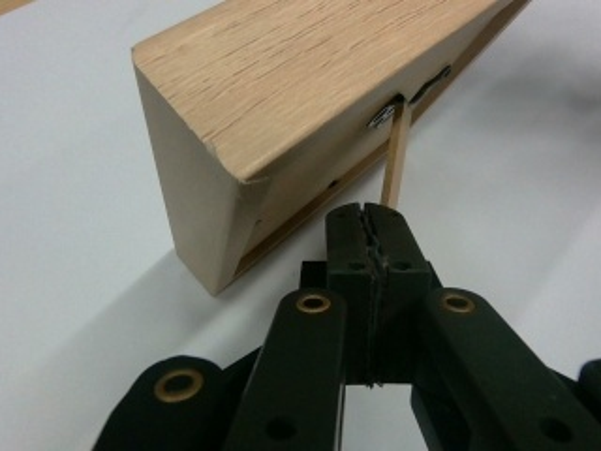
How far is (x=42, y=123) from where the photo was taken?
0.235 metres

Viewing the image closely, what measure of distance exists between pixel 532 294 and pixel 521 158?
77 mm

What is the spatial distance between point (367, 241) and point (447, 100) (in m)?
0.171

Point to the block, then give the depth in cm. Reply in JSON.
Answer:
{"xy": [301, 85], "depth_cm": 7.1}

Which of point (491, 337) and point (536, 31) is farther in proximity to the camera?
point (536, 31)

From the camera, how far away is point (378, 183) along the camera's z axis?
0.198 m

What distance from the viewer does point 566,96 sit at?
0.227 metres

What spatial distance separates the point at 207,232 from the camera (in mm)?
102

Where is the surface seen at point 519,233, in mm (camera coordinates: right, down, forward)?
(99, 4, 179)

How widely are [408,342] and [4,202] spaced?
0.210m

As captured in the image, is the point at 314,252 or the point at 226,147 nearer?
the point at 226,147

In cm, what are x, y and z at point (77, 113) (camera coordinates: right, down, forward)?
(-12.6, -6.4, 23.8)

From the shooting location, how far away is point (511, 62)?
0.246 m

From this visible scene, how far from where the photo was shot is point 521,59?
24.8cm

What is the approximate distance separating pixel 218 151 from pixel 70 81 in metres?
0.240

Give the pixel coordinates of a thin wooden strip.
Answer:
(397,149)

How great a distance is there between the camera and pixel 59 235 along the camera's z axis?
0.192 meters

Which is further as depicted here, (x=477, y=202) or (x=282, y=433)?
(x=477, y=202)

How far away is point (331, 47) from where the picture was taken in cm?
7.4
